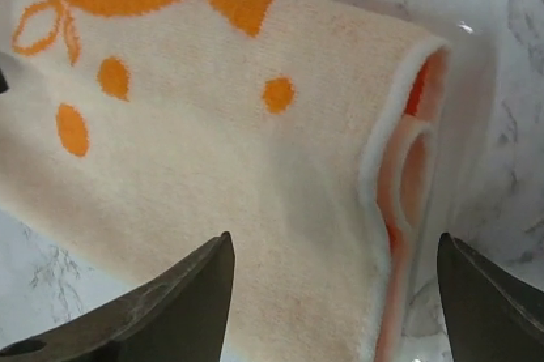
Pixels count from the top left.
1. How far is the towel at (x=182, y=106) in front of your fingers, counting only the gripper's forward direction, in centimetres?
Roughly 4.6 cm ahead of the tips.
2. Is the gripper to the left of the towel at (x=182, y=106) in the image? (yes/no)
No
